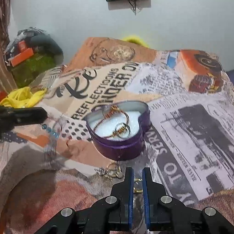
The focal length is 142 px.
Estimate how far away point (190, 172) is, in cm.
15.7
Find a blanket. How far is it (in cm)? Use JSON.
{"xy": [208, 128], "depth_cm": 21.1}
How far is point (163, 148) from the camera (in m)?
0.191
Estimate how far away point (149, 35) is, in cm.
112.7
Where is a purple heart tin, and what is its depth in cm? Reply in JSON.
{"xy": [121, 143], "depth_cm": 16.7}
